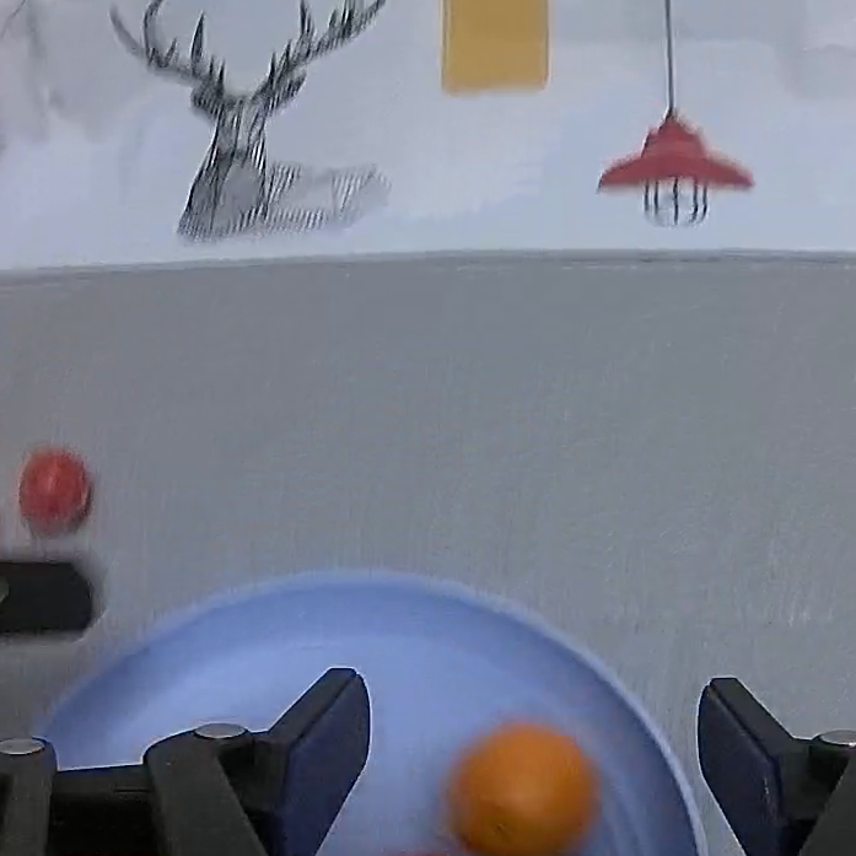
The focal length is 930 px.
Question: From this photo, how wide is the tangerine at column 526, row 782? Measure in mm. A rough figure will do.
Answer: Close to 37 millimetres.

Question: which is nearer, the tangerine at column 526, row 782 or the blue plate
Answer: The nearer one is the tangerine.

